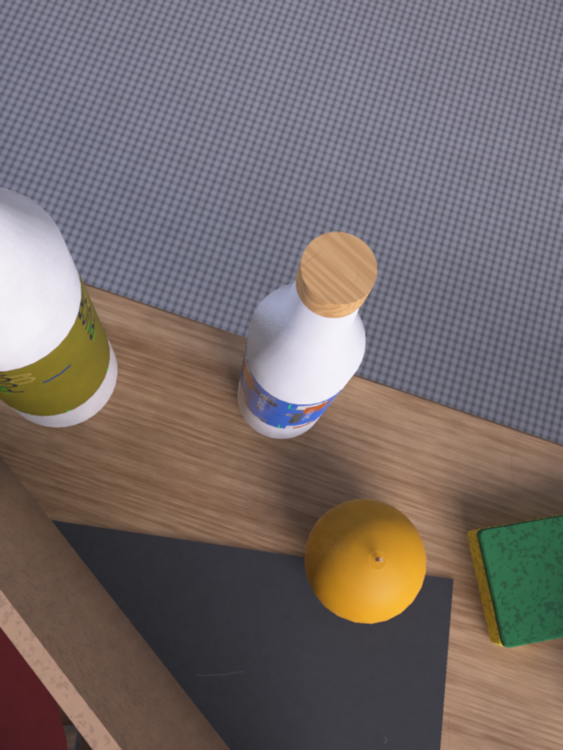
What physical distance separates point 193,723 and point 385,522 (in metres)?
0.153

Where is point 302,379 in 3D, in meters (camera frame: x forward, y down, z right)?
(0.355, 0.002, 0.010)

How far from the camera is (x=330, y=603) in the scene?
16.92 inches

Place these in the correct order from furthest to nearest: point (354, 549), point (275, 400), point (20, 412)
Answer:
point (20, 412), point (354, 549), point (275, 400)

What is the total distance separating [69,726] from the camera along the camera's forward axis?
429 mm

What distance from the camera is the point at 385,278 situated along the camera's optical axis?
122.2 centimetres

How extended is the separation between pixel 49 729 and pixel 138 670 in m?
0.053

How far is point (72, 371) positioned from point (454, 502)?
0.269m

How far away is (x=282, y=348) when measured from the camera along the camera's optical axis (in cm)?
34.4

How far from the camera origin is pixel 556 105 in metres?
1.338

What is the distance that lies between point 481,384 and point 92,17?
36.21 inches

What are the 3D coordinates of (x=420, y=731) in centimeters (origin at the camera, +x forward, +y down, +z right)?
(46.2, 22.4, 8.7)

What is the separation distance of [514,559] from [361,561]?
117 mm

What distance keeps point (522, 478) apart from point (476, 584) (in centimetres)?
8.0

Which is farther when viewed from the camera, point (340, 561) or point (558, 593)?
point (558, 593)

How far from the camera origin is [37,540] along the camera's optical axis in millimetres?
381

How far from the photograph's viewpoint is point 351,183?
125.8 cm

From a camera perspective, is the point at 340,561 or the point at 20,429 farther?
the point at 20,429

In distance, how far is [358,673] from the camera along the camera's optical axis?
0.467 meters

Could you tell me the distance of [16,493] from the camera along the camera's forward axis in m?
0.427

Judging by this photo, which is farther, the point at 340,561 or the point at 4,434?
the point at 4,434

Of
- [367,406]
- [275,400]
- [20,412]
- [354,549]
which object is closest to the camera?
[275,400]

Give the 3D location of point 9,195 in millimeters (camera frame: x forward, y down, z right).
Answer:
(301, -73, -111)
